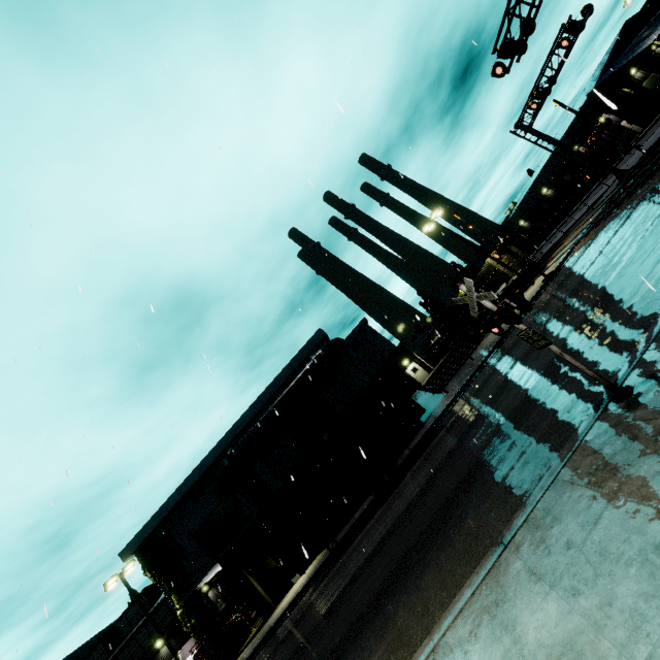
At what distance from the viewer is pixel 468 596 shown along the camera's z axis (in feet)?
15.3

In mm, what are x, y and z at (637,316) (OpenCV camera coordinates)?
(6562, -297, 7035)

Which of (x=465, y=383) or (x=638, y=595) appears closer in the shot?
(x=638, y=595)

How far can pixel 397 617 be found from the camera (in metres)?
6.80

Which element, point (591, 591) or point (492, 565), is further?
point (492, 565)

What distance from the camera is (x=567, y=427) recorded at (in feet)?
20.6

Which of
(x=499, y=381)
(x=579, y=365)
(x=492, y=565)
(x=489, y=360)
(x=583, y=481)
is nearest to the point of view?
(x=583, y=481)

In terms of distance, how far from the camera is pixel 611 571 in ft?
10.1

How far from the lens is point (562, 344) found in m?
10.1

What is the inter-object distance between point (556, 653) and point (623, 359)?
212 inches

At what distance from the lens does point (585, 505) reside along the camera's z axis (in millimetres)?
3971

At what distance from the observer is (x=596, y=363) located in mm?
7141

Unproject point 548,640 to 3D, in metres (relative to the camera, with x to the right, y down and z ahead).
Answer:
(2.07, 2.95, 3.13)

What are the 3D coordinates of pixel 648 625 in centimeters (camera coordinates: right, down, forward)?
(241, 224, 250)

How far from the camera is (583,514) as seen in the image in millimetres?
3904

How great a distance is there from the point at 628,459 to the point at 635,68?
6139cm

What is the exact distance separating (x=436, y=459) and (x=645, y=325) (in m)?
9.30

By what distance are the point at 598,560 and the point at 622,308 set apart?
7099mm

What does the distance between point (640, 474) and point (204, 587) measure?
3912 cm

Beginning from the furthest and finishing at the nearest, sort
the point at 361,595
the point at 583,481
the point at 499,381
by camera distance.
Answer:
the point at 499,381 > the point at 361,595 > the point at 583,481

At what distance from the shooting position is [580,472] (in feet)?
14.8

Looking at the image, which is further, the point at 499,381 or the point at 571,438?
the point at 499,381

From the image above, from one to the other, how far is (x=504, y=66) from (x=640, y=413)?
657 inches
